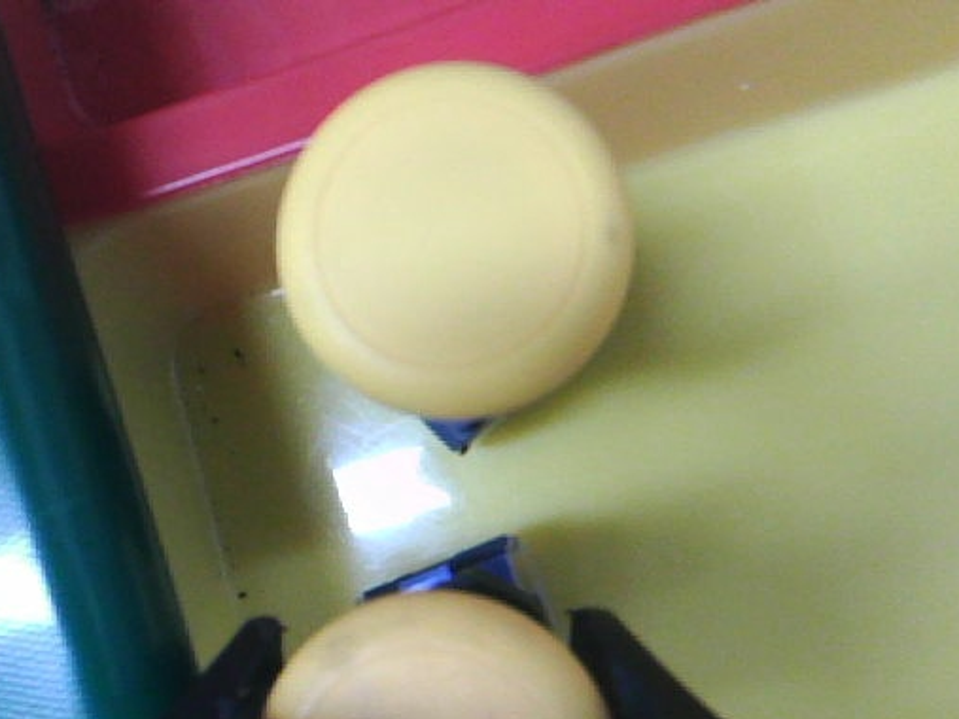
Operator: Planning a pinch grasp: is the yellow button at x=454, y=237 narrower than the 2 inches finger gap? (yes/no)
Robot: Yes
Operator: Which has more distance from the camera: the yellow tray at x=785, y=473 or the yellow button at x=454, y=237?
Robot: yellow tray
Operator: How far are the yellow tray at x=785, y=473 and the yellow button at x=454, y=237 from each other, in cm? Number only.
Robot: 9.8
